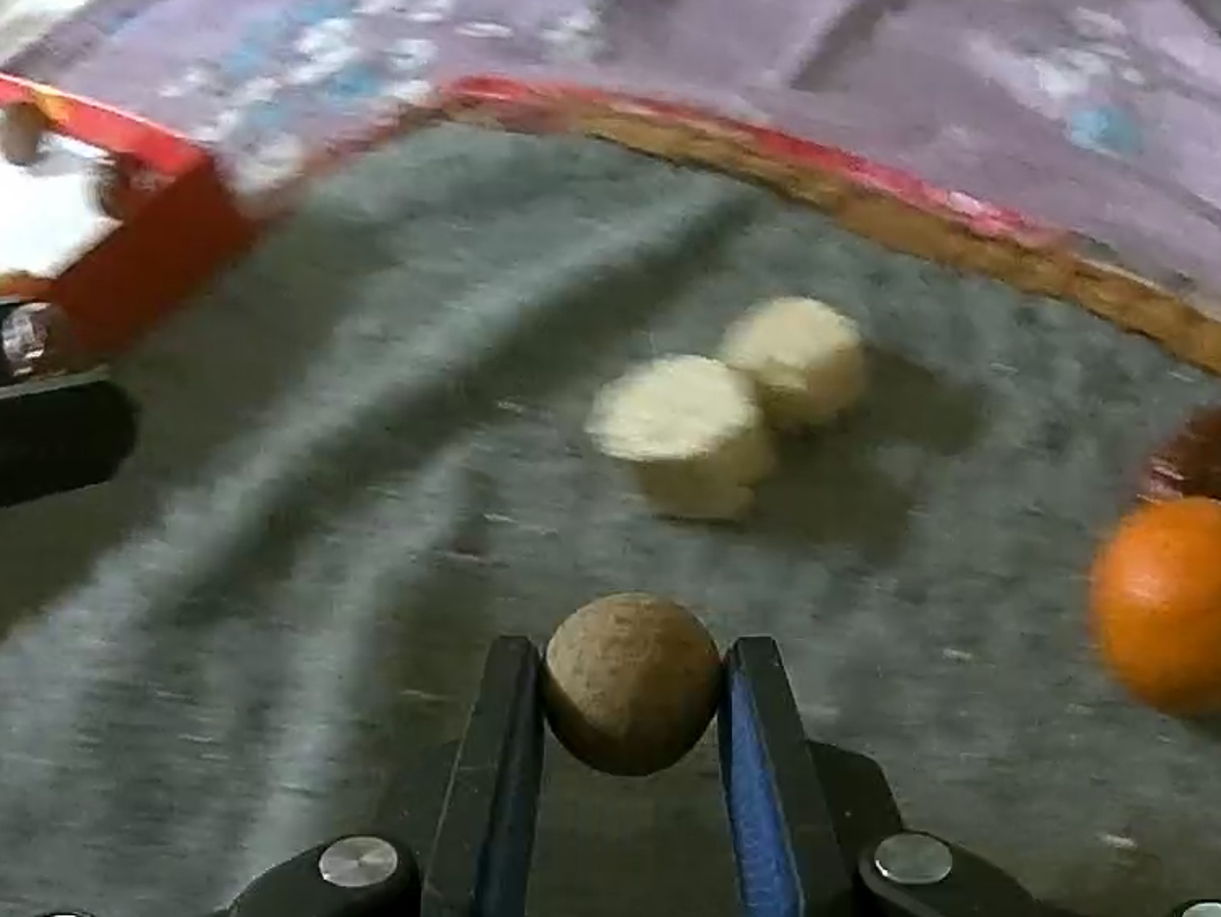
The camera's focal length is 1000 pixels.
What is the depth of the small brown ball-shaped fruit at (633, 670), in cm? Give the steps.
Physical size ≈ 2.1 cm
Opposite edges: (633, 593), (633, 776)
Size in the image = 776 - 593 = 183 px
Distance = focal length × physical size / size in the image = 1000 × 2.1 / 183 = 11.5 cm
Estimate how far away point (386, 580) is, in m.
0.184
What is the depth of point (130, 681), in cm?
17.3
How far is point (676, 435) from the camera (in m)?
0.176
